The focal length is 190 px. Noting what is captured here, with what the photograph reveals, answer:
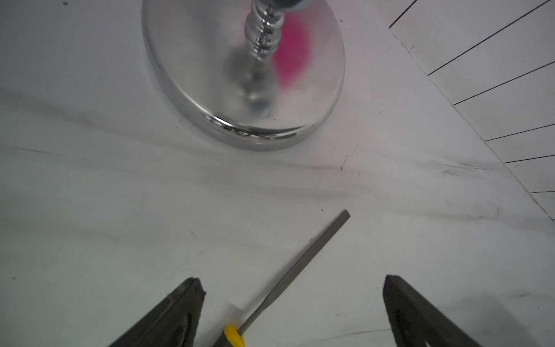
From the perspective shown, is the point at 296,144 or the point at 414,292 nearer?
the point at 414,292

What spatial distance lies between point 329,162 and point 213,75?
0.11 meters

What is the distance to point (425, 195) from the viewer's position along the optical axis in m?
0.22

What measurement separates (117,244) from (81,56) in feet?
0.37

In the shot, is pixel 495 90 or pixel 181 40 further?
pixel 495 90

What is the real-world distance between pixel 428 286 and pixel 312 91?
219 millimetres

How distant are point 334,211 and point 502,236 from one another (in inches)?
10.86

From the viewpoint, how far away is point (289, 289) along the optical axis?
0.492 ft

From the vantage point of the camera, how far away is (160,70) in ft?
0.40

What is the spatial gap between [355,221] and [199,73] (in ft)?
0.55

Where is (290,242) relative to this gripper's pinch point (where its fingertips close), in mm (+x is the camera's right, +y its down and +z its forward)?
(5, 1, 60)

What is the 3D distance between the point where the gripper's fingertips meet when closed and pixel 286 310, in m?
0.07

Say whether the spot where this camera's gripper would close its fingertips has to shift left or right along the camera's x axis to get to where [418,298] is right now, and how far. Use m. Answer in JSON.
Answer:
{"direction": "right", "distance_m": 0.051}

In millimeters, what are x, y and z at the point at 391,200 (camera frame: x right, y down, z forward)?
(109, 26, 200)

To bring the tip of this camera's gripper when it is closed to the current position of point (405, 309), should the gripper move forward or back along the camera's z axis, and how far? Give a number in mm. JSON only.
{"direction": "back", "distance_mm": 19}

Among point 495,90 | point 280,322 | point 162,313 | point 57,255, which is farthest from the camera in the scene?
point 495,90

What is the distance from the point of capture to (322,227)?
0.17 m

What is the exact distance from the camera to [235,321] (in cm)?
13.3

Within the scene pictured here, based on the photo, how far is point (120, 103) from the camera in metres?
0.13

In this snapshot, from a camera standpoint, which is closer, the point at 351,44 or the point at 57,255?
the point at 57,255

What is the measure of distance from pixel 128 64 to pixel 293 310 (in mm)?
201

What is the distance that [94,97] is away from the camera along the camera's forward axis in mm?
121

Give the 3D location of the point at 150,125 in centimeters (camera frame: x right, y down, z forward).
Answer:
(-9.0, -3.0, 13.0)

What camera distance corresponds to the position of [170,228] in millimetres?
127

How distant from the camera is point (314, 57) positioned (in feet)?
0.54

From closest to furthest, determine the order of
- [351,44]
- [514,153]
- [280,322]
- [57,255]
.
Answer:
[57,255] → [280,322] → [351,44] → [514,153]

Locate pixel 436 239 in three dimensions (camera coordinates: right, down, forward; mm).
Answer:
(169, 68, 217)
